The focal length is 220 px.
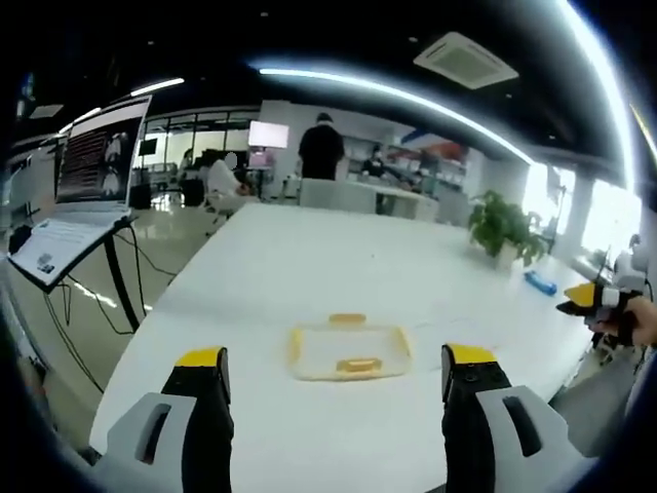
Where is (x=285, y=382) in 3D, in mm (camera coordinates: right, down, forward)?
(-61, 170, 229)

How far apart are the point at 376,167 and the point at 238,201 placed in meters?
3.04

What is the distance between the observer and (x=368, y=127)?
463.2 cm

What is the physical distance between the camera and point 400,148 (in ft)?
15.92

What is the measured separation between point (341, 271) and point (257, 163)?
9.112 ft

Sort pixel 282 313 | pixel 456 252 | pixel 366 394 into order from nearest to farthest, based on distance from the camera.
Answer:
pixel 366 394 → pixel 282 313 → pixel 456 252

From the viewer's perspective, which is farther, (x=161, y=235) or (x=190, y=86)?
(x=190, y=86)

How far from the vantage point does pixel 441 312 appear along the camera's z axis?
16.19 inches

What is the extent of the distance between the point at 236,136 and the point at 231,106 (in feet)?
2.77

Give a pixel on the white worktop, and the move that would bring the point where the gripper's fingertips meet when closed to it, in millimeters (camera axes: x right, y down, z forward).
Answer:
(308, 257), offset (-68, -21, 462)

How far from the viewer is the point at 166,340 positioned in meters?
0.23

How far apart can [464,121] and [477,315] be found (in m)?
4.69

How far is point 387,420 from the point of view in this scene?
18.9cm

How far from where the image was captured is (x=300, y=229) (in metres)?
0.80

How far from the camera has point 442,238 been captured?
98.7cm

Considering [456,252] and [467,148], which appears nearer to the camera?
[456,252]

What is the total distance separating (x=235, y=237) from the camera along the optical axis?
0.64 meters

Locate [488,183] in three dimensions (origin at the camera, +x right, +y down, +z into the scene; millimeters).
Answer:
(4350, -1786, 4844)

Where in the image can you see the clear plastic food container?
[350, 350]
